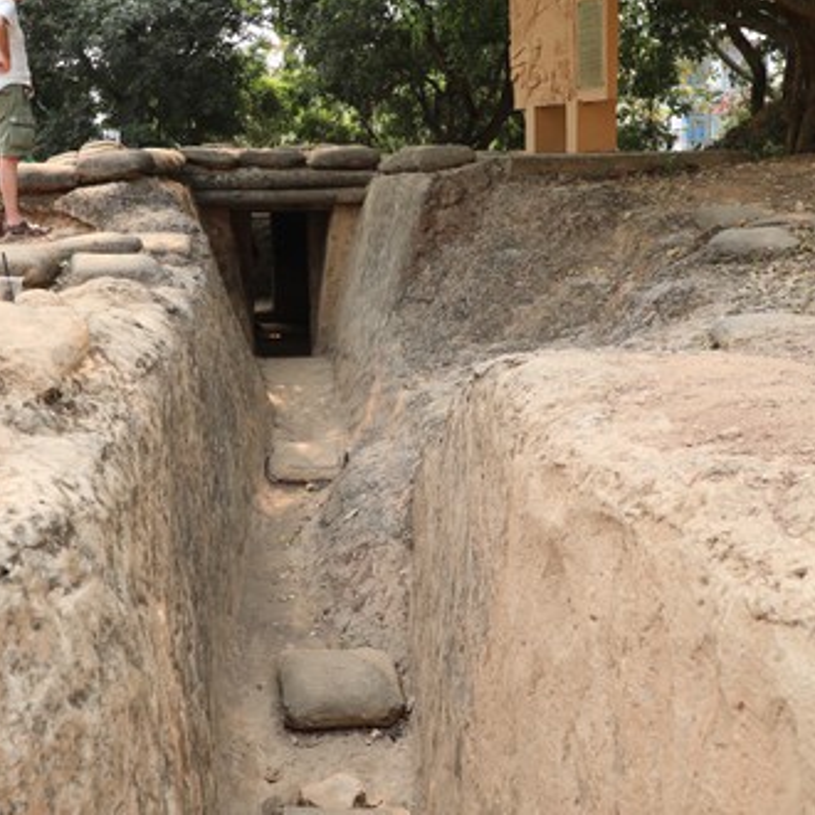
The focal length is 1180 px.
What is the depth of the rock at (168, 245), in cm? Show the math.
Edges: (140, 242), (192, 246)
Actual size ≈ 27.4 cm
Size in pixels = √((192 - 140)² + (246 - 242)²) = 52 px
Distance = focal length · actual size / size in pixels = 1180 · 27.4 / 52 = 621.8 cm
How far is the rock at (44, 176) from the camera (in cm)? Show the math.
Edges: (18, 178), (78, 178)
Actual size ≈ 37.2 cm
Size in pixels = 78 - 18 = 60 px
Distance = focal length · actual size / size in pixels = 1180 · 37.2 / 60 = 731.6 cm
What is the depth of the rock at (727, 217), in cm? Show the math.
Edges: (692, 222), (771, 211)
Actual size ≈ 36.5 cm
Size in pixels = √((771 - 692)² + (222 - 211)²) = 80 px
Distance = focal length · actual size / size in pixels = 1180 · 36.5 / 80 = 538.4 cm
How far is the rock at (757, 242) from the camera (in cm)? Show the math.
Edges: (703, 247), (800, 241)
Actual size ≈ 40.3 cm
Size in pixels = √((800 - 703)² + (247 - 241)²) = 97 px
Distance = focal length · actual size / size in pixels = 1180 · 40.3 / 97 = 490.2 cm
